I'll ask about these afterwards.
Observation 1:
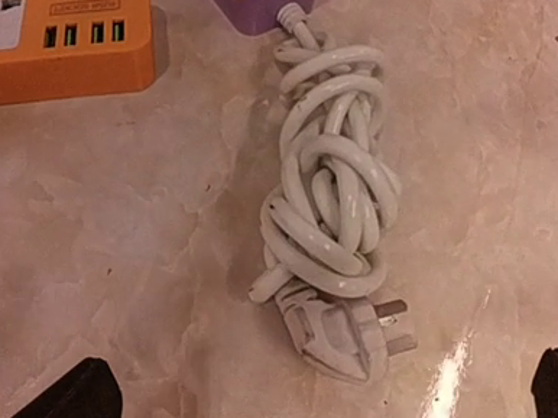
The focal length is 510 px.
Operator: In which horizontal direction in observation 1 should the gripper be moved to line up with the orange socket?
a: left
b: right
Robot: a
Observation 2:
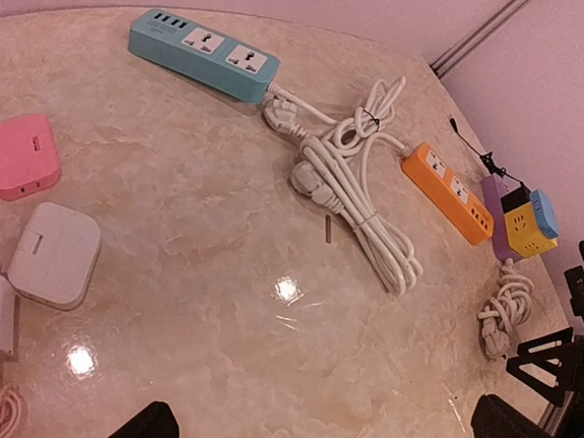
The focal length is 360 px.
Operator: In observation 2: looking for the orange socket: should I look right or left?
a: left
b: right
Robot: b
